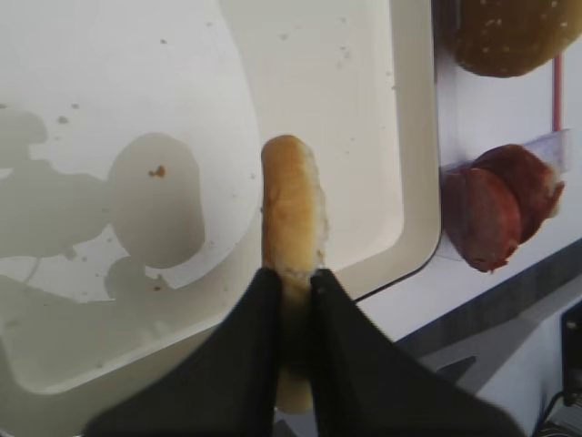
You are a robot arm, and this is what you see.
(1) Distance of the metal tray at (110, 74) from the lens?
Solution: 19.5cm
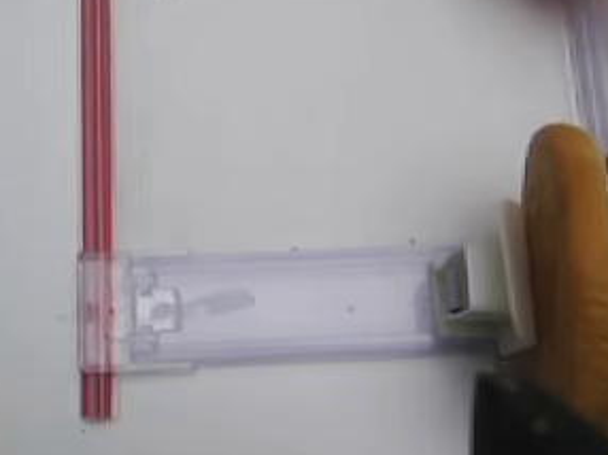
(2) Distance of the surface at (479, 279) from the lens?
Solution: 29.8cm
